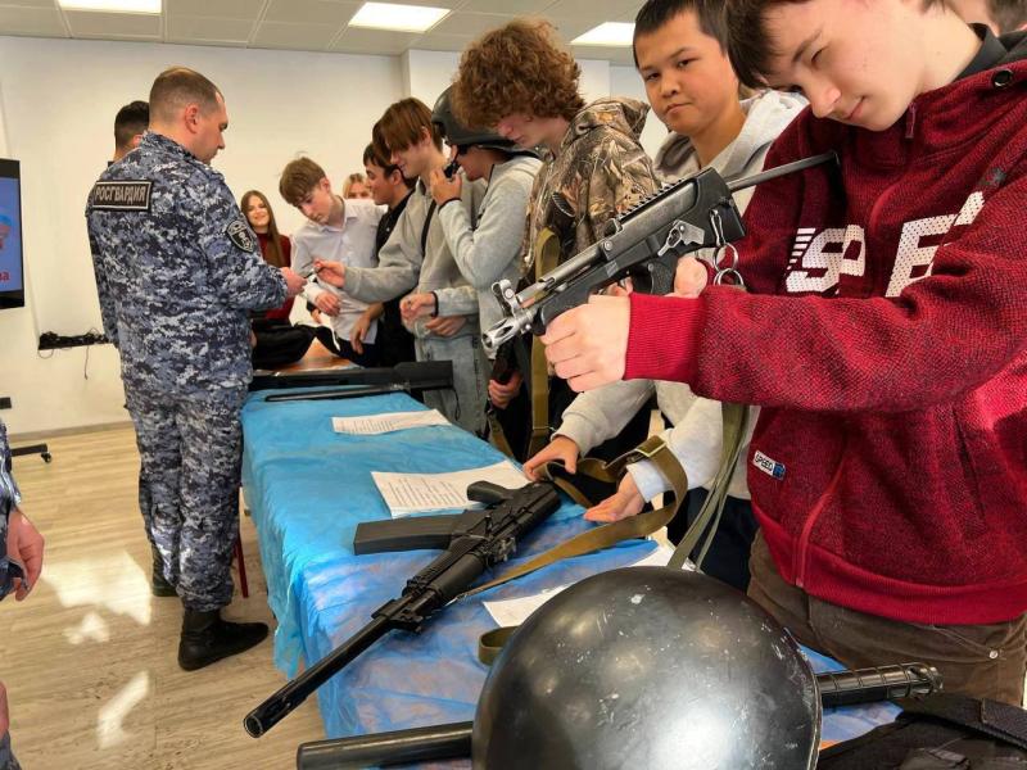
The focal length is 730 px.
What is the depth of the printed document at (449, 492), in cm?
146.8
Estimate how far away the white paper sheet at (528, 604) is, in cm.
100.1
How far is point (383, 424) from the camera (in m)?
2.074
